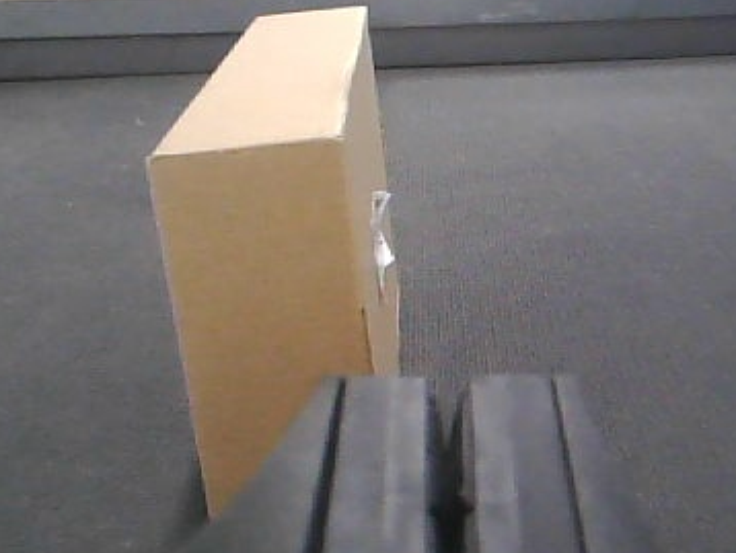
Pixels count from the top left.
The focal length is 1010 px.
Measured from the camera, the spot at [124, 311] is 0.543 meters away.
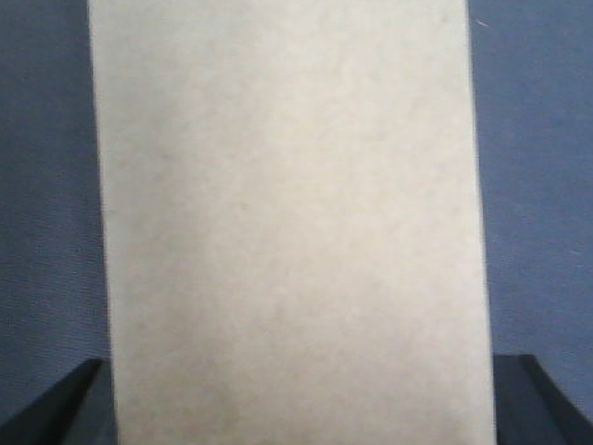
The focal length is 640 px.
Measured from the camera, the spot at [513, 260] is 0.374 meters away.
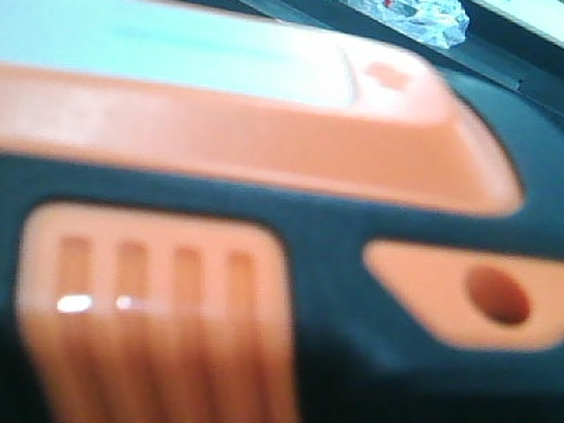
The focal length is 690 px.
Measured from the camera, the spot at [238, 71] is 0.075 meters away.
